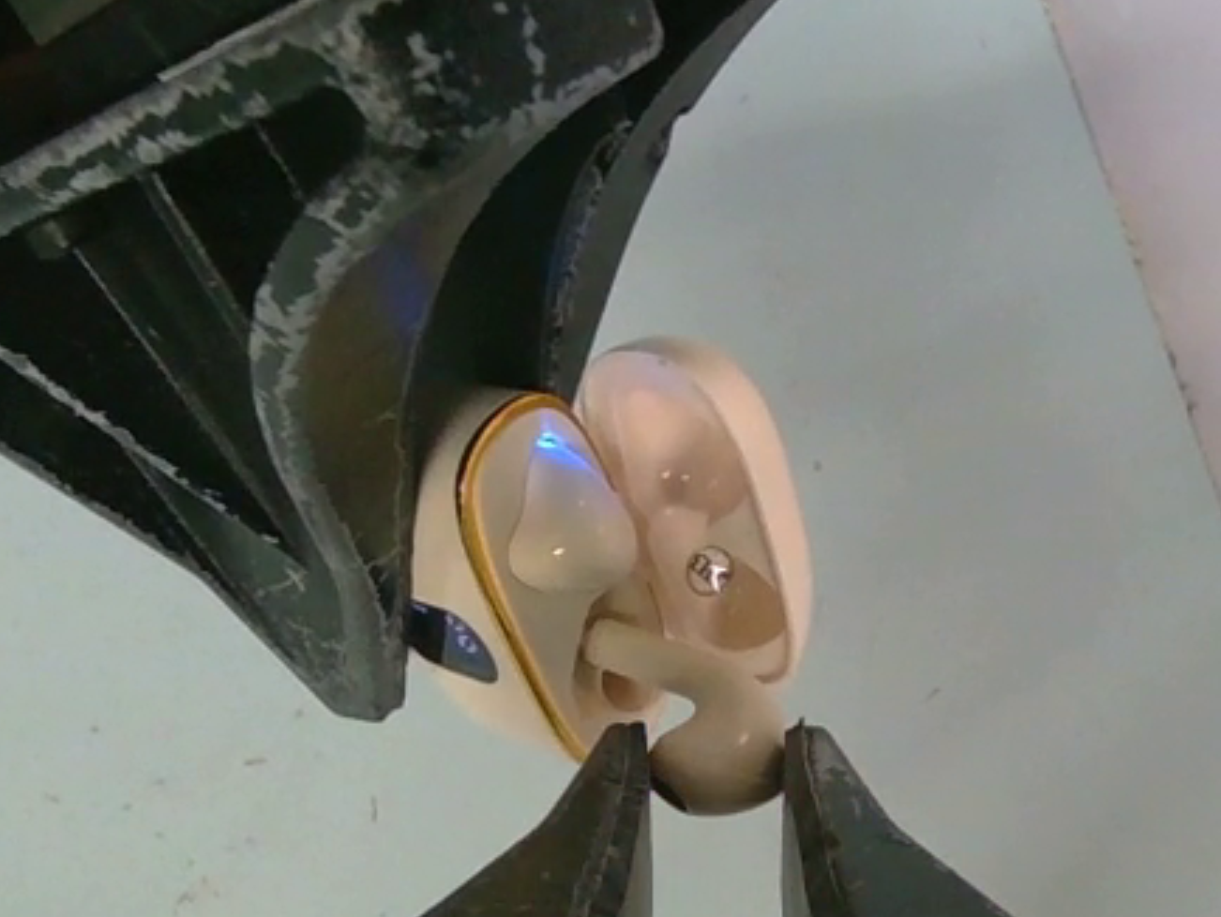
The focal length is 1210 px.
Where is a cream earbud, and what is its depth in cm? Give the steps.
Position in the image: (718, 752)
Endpoints: (654, 634), (751, 806)
Span in the image = √((751 − 654)² + (806 − 634)²) = 197 px
Actual span ≈ 2.4 cm
Distance = focal length × actual span / span in the image = 1210 × 2.4 / 197 = 14.7 cm
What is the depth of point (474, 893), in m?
0.092
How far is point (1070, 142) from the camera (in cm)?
58.5
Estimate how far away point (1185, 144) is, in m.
0.577
